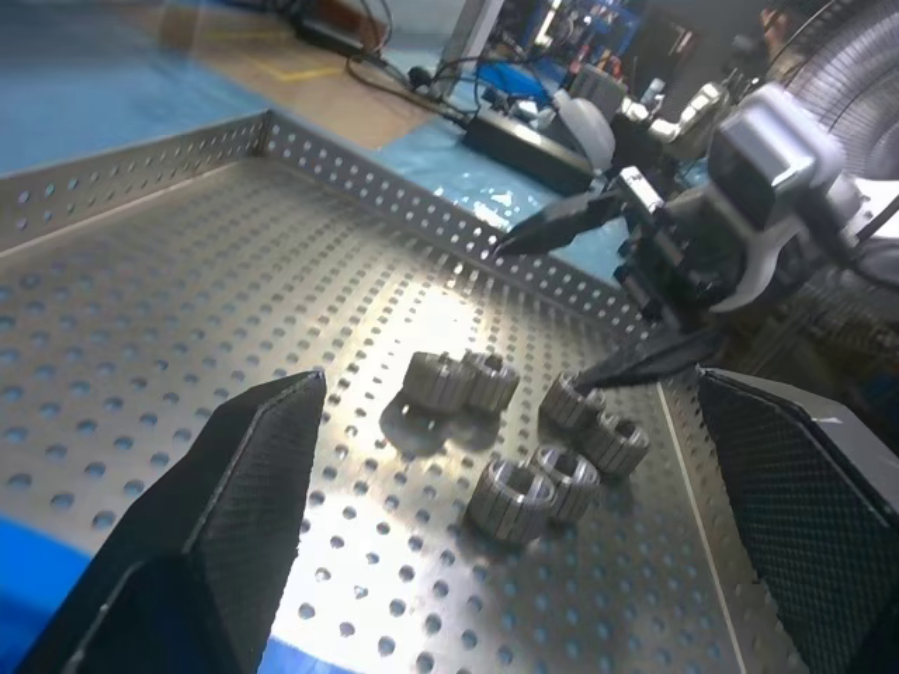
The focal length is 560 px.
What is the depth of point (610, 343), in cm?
48.6
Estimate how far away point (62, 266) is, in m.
0.281
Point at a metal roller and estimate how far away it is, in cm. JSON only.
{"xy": [510, 506], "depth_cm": 25.0}
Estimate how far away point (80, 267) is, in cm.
28.7
